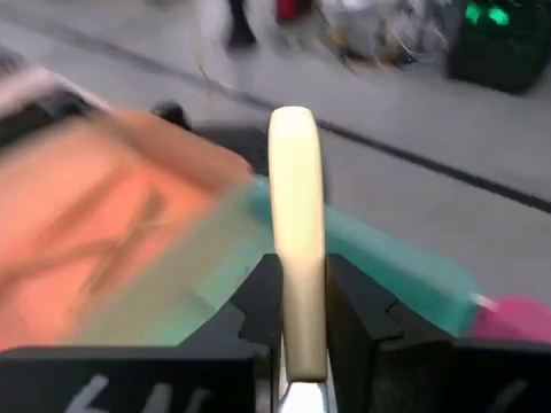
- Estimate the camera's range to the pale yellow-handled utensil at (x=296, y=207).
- Roughly 0.10 meters from the viewpoint.
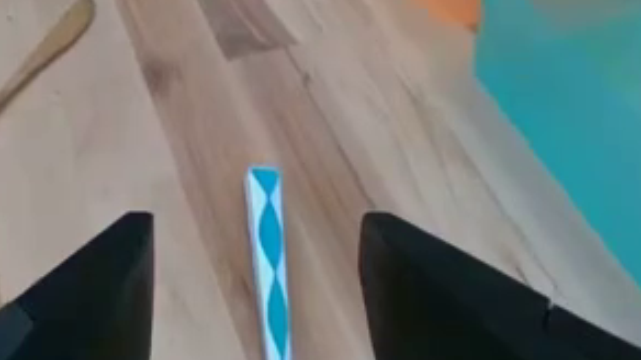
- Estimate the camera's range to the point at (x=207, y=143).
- Roughly 0.34 meters from the viewpoint.
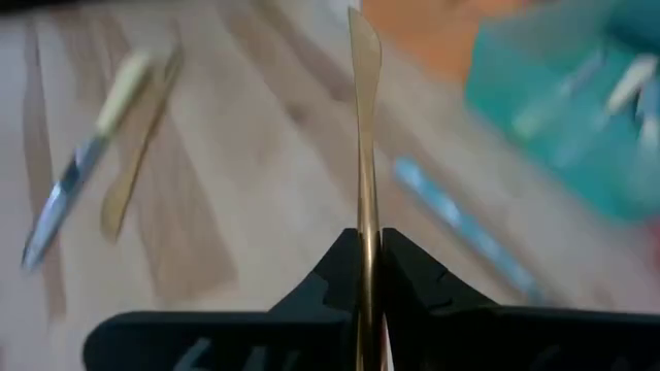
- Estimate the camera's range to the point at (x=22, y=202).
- Roughly 0.22 meters from the viewpoint.
